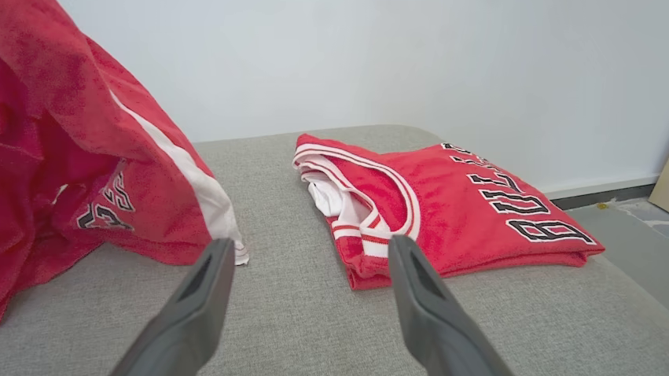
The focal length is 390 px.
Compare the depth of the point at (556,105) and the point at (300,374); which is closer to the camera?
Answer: the point at (300,374)
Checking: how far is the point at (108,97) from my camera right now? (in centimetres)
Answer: 17.6 centimeters
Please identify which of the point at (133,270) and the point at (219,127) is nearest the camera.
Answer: the point at (133,270)
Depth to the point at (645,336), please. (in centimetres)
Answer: 23.5 centimeters
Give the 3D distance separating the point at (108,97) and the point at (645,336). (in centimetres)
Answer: 33.7 centimeters
